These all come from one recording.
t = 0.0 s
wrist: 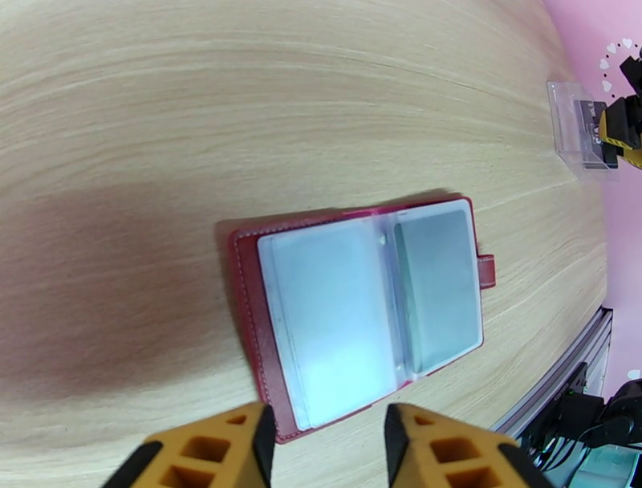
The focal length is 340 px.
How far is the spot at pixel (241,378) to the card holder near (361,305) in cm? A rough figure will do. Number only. 7
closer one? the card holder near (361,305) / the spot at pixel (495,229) card holder near (361,305)
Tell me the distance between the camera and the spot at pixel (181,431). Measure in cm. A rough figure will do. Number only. 7
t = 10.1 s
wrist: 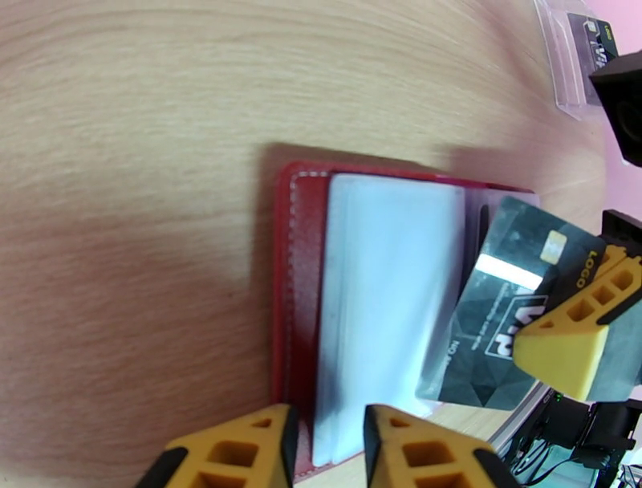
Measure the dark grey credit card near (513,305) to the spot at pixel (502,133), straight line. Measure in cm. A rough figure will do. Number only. 9
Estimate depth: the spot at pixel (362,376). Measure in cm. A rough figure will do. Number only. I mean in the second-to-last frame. 16
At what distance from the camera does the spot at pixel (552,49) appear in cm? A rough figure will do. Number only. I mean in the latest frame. 20
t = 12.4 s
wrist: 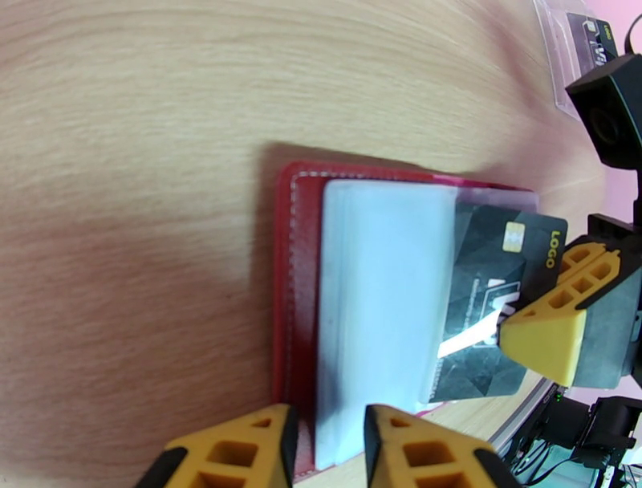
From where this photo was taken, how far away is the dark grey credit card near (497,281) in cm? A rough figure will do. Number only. 12
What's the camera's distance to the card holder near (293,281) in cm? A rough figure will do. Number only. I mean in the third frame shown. 8
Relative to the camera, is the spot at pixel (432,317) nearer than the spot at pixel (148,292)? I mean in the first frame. No
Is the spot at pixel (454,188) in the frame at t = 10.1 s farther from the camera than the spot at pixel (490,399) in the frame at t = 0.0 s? No
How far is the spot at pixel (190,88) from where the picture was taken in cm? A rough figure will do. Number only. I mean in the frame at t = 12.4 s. 7
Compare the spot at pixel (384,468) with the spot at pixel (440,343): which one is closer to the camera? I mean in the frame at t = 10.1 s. spot at pixel (384,468)
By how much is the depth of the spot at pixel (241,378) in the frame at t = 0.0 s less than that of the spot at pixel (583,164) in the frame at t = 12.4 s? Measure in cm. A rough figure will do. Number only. 13
